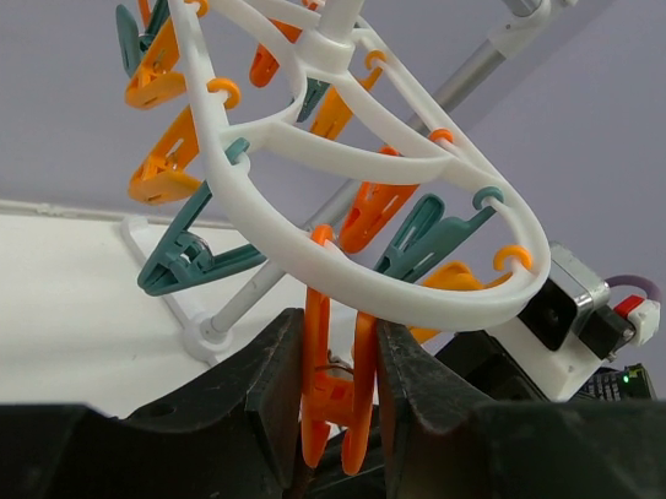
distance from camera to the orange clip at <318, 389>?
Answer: 135 mm
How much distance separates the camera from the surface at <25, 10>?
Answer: 414 mm
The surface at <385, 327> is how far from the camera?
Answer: 122 mm
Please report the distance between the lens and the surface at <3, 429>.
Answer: 34 mm
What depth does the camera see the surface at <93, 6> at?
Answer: 434 mm
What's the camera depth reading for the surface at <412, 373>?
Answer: 91 mm
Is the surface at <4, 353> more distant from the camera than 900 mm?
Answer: no
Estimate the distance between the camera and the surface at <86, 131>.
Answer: 541 mm
